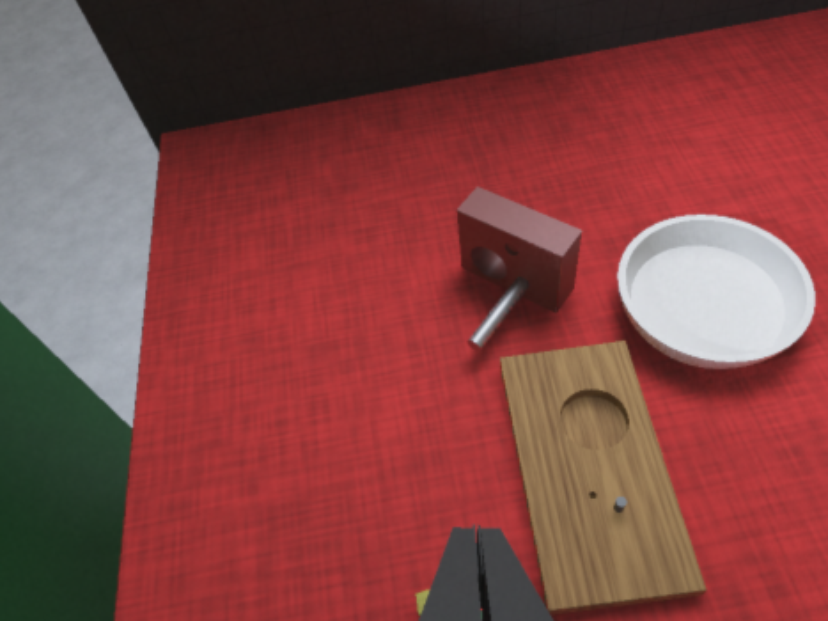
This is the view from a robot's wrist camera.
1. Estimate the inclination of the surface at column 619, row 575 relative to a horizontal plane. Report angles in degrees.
0
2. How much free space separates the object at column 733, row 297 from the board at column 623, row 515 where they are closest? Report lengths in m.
0.011
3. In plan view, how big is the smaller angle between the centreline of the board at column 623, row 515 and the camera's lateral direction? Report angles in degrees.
85
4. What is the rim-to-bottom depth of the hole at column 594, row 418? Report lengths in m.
0.010
